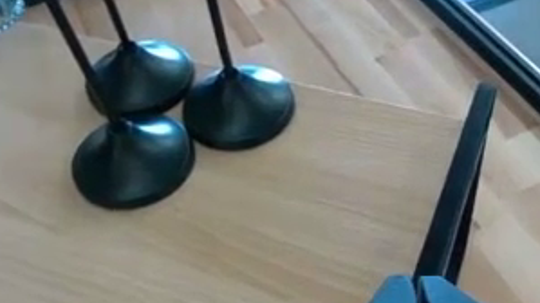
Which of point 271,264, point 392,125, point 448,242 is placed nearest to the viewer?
point 448,242

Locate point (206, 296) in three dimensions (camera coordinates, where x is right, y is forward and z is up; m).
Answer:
(-0.030, 0.294, -0.072)

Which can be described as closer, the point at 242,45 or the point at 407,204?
the point at 407,204

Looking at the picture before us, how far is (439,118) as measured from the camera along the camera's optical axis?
0.352 metres

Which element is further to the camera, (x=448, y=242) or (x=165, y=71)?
(x=165, y=71)

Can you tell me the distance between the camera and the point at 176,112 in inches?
15.15

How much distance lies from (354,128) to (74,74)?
0.640ft

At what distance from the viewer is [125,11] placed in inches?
28.66

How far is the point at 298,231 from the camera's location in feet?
1.021

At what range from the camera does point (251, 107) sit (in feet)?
1.170

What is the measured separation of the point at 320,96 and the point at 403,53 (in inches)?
10.70

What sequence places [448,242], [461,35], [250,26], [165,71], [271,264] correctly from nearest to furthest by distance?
[448,242], [271,264], [165,71], [461,35], [250,26]

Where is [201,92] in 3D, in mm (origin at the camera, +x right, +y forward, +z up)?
(-39, 371, 35)

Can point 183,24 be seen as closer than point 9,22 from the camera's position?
No

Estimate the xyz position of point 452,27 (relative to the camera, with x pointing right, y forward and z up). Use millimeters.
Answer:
(199, 631, 135)

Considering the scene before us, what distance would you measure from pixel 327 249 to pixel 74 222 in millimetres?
140

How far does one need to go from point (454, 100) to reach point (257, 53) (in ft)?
0.707

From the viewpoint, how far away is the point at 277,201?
327mm

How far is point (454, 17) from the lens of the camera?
629 millimetres

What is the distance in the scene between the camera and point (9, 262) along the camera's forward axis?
1.075 feet

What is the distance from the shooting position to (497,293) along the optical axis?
0.421m

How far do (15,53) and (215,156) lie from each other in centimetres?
18.6

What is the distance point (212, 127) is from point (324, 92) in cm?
7.5
